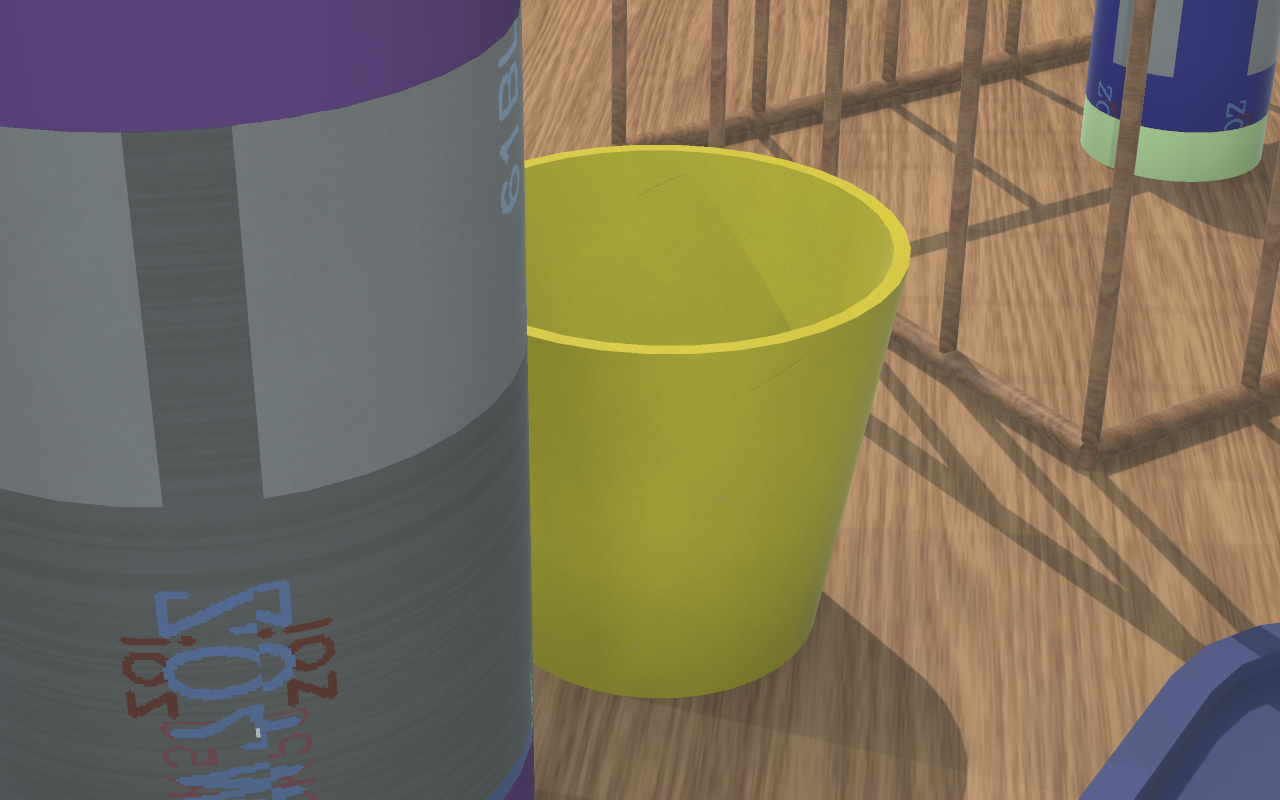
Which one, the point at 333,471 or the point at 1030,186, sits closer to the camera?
the point at 333,471

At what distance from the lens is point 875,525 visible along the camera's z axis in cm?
46.5

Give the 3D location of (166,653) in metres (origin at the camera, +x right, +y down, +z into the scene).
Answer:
(-0.060, 0.032, 0.278)

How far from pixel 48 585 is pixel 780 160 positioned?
19.9 cm

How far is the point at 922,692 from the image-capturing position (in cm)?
41.4

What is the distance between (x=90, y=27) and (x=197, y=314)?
36mm

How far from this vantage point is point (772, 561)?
398mm

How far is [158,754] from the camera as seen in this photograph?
0.286 metres

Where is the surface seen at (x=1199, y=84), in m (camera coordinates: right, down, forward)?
(0.155, -0.087, 0.612)

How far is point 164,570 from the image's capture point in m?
0.272

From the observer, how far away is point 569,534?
391 mm

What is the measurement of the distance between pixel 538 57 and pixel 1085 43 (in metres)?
0.176

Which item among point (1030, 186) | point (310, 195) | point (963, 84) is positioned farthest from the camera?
point (1030, 186)

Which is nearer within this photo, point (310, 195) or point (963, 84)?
point (310, 195)

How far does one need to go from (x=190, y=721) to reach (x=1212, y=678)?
0.656 ft

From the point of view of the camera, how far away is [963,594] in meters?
0.442

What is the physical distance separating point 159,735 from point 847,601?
0.613ft

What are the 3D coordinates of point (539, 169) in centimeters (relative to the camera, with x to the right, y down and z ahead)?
(-2.0, -4.5, 43.0)

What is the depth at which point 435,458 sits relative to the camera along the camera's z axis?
282 millimetres

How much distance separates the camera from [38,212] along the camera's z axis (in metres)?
0.250

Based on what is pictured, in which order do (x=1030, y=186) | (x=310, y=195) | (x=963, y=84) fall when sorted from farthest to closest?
1. (x=1030, y=186)
2. (x=963, y=84)
3. (x=310, y=195)

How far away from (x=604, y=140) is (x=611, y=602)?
27.6 cm
